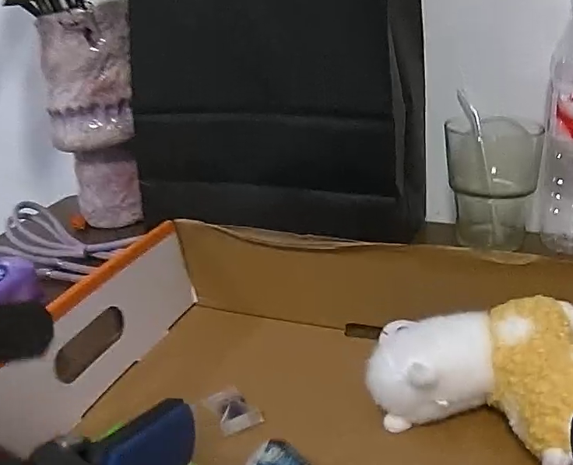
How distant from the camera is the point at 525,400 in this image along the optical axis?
252 millimetres

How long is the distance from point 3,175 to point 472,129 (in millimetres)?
730

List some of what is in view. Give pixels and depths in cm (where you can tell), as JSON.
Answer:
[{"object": "white-and-yellow plush toy", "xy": [492, 369], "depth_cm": 27.7}, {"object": "small clear packet", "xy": [233, 408]}]

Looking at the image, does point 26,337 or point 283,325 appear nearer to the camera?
point 26,337

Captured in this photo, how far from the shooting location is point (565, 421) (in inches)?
9.21

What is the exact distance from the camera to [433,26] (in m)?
0.491

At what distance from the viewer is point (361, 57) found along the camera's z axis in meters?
0.415

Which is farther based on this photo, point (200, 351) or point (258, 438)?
point (200, 351)

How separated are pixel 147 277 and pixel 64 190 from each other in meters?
0.472

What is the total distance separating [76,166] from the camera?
0.613 metres

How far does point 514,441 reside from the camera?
27.5cm

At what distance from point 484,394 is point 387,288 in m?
0.106

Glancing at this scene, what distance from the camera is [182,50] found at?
19.13 inches

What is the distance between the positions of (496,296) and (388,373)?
3.78 inches

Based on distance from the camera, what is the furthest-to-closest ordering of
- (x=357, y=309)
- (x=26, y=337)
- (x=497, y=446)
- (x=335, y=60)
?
(x=335, y=60)
(x=357, y=309)
(x=497, y=446)
(x=26, y=337)

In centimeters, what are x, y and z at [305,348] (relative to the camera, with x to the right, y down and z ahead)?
(1.2, 7.7, 38.1)

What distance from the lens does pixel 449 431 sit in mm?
291

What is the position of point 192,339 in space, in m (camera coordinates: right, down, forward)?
(-0.068, 0.075, 0.407)
